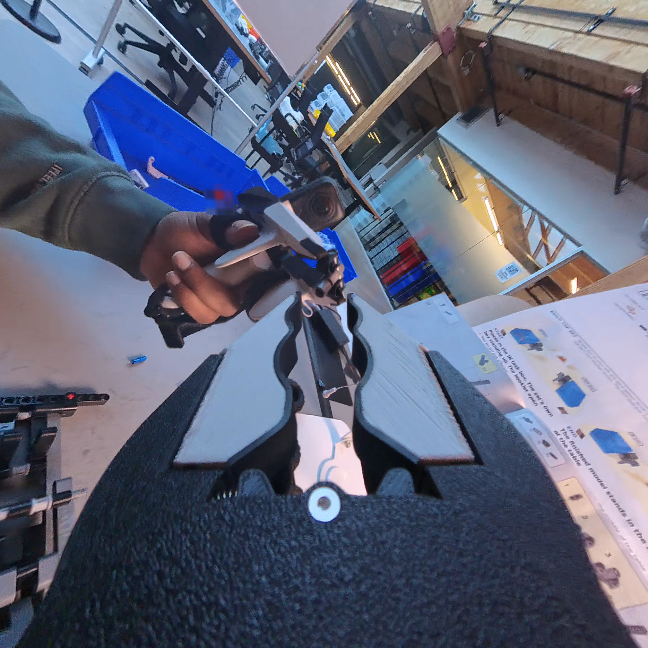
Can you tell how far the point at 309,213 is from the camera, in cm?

28.1 cm

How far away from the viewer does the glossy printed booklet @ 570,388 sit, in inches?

12.2 in

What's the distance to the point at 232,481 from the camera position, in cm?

6.4 cm

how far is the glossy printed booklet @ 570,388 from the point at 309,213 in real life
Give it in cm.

34.5 cm

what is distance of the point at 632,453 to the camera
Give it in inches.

10.5 in

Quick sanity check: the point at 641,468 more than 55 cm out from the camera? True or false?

False

